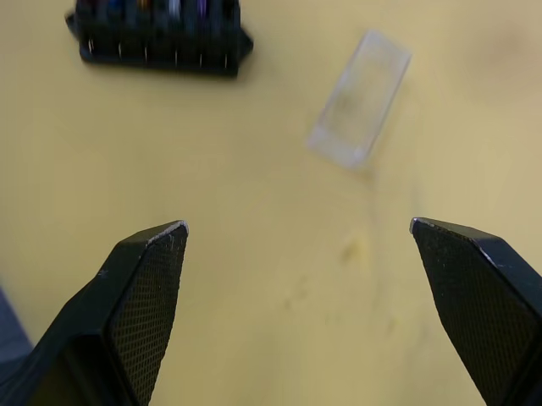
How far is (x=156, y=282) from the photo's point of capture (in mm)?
75

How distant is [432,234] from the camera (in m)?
0.09

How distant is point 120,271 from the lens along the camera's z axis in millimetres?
65

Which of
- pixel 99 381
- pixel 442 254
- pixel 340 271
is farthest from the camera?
pixel 340 271

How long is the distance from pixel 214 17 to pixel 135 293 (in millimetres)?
174

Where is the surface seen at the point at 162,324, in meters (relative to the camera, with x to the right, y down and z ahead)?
(-0.026, 0.030, 0.079)

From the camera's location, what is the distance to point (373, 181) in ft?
0.70

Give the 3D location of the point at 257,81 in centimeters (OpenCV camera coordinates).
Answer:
(-0.9, -7.8, 21.6)

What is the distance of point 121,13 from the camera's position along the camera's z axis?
0.572 feet

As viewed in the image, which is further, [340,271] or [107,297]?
[340,271]

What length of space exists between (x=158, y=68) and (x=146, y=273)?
16.2 centimetres

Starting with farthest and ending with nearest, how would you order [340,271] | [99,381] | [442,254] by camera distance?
1. [340,271]
2. [442,254]
3. [99,381]

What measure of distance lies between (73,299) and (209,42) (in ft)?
0.55

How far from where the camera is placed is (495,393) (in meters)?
0.07

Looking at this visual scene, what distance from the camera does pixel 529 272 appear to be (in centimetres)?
6.5

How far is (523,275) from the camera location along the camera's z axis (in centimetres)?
6.4

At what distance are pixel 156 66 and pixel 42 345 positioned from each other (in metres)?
0.18

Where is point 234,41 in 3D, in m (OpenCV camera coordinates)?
(-0.021, -0.092, 0.190)

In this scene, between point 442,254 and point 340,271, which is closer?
point 442,254

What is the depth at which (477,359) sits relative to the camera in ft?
0.23

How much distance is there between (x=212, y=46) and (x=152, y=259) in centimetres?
15.6

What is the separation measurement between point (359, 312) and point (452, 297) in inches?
4.31
